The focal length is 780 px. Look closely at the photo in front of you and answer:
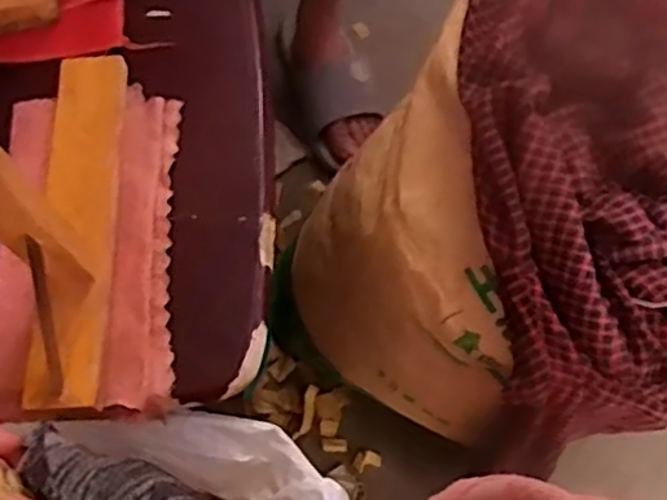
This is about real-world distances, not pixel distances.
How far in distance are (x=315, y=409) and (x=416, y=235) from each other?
0.34m

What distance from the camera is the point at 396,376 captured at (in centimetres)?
75.6

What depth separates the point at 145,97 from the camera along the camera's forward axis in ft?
1.92

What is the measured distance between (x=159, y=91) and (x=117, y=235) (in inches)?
4.96

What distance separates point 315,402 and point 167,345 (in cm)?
43.0

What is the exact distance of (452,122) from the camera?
646 millimetres

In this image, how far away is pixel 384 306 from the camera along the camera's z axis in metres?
0.73

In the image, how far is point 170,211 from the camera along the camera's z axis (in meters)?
0.54

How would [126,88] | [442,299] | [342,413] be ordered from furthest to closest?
1. [342,413]
2. [442,299]
3. [126,88]

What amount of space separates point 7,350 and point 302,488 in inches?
8.56

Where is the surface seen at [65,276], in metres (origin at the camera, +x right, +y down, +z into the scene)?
(-0.174, 0.018, 0.501)

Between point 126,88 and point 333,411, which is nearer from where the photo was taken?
point 126,88

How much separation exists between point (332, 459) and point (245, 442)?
38.6 cm

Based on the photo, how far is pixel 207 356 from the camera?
1.656ft

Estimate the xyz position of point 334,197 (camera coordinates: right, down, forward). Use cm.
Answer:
(0.1, -5.2, 79.2)

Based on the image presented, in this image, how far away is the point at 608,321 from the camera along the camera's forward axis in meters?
0.56

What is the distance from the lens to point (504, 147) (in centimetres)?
58.2

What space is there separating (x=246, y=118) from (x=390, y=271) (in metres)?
0.20

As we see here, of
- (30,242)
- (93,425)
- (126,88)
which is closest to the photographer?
(30,242)

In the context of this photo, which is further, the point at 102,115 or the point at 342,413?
the point at 342,413

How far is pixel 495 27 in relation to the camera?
0.62 meters

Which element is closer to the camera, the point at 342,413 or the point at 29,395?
the point at 29,395

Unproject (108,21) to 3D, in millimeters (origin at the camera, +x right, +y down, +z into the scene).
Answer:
(-176, -177, 617)
